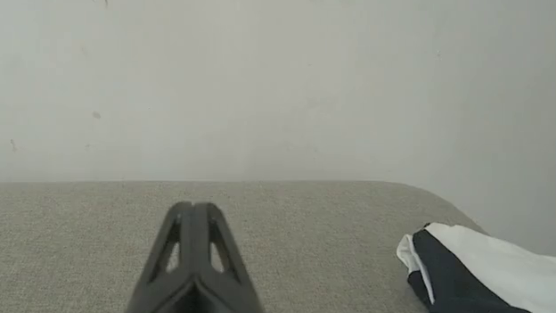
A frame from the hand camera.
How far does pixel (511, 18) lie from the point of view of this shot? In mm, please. ~638 mm
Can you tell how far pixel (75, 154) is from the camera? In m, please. ~0.598 m
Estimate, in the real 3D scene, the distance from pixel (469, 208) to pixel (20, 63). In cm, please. ~71.1 cm
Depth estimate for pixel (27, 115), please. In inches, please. ~22.0 in
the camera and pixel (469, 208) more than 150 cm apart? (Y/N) N
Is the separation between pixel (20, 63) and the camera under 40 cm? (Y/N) N
